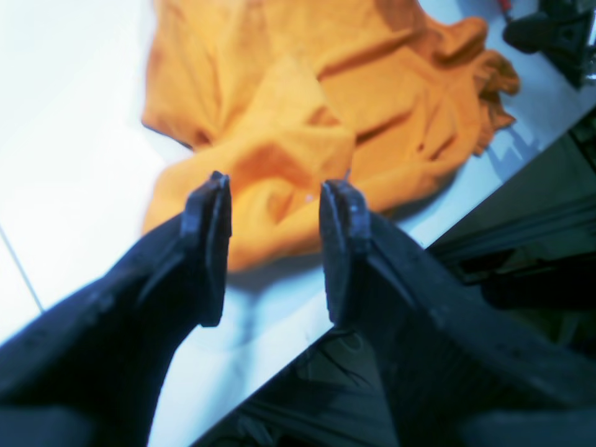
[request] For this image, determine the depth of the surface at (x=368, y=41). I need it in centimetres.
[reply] 40.1 cm
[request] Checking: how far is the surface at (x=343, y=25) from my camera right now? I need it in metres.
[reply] 0.399 m
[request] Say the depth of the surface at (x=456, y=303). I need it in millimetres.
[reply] 64 mm
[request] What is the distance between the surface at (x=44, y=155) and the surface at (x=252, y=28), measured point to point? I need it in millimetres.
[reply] 218 mm
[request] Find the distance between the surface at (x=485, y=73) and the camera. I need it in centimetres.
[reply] 47.3 cm
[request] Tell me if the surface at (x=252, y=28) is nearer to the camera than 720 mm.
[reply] yes
